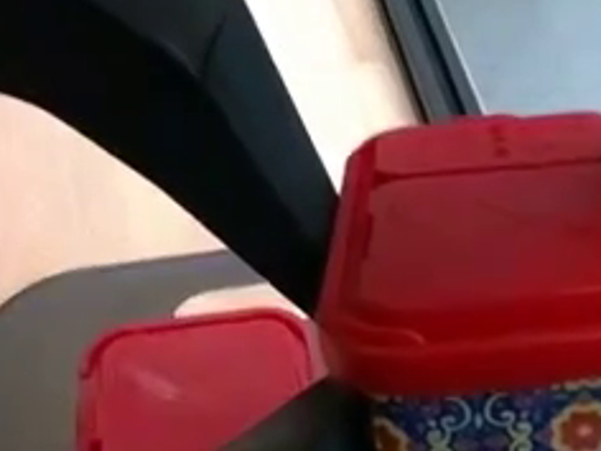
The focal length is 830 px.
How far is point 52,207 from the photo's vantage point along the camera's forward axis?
304 millimetres

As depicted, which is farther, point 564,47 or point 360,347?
point 564,47

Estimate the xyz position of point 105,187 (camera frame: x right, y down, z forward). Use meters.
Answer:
(-0.065, -0.013, 0.310)

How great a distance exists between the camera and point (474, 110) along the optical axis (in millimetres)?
307

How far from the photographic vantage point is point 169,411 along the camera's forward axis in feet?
0.541

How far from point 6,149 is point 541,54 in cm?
148.5

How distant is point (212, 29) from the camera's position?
0.101 metres

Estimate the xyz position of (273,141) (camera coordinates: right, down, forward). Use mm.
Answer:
(-3, -10, 106)

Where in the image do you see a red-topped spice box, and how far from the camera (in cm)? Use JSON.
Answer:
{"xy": [525, 273], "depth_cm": 8.4}

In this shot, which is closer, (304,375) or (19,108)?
(304,375)

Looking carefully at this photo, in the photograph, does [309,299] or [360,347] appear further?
[309,299]

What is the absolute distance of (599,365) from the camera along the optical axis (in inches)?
3.06

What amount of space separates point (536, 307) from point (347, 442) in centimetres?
2.4

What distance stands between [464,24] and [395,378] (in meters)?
1.699

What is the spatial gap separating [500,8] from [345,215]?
174.2 cm

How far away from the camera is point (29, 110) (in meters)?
0.331

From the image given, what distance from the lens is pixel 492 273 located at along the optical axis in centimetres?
8.5

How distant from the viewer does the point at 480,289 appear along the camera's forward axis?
3.27 inches
